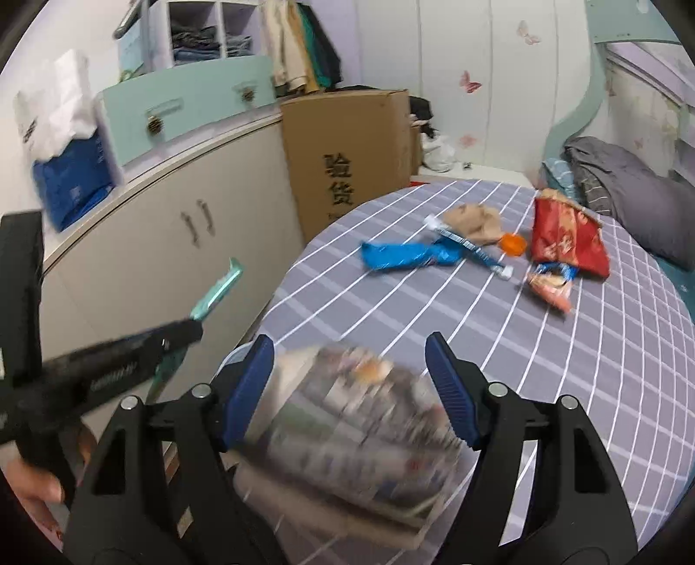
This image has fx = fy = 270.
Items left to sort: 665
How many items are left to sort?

665 items

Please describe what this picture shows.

A black gripper reaches over a grey checked bed with wrappers, a toothbrush-like item and other small things on it, with a cardboard box, cupboards and hanging clothes behind.

The blurred printed packet at (360, 426) — depth? (Unit: millimeters) A rough figure will do. Return JSON.

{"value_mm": 143}

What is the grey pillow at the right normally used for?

Resting your head on

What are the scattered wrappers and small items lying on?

They are lying on a grey sheet with a pattern of white checked lines.

